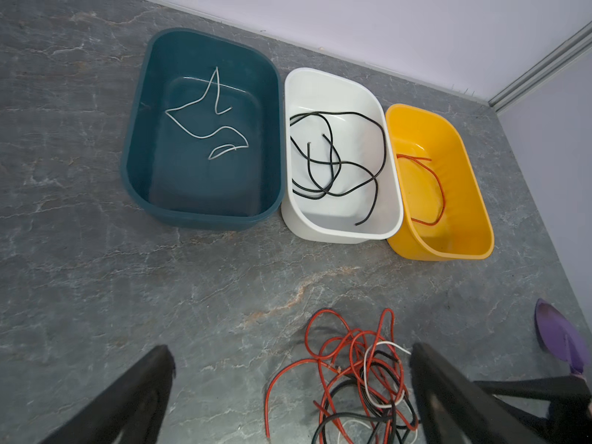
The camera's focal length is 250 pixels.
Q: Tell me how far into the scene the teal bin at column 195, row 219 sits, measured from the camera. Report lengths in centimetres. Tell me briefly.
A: Estimated at 23.6 cm.
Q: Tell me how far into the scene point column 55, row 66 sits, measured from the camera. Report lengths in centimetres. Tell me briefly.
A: Estimated at 30.1 cm.
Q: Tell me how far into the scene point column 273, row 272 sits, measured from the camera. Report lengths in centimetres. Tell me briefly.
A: Estimated at 31.5 cm.
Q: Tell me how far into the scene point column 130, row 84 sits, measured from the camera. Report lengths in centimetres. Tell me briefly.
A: Estimated at 33.0 cm.
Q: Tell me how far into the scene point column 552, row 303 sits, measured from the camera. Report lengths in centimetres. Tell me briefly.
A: Estimated at 49.3 cm.
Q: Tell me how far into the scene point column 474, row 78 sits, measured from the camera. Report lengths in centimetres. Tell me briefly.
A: Estimated at 64.6 cm.
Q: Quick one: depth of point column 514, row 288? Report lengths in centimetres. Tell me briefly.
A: Depth: 46.8 cm.
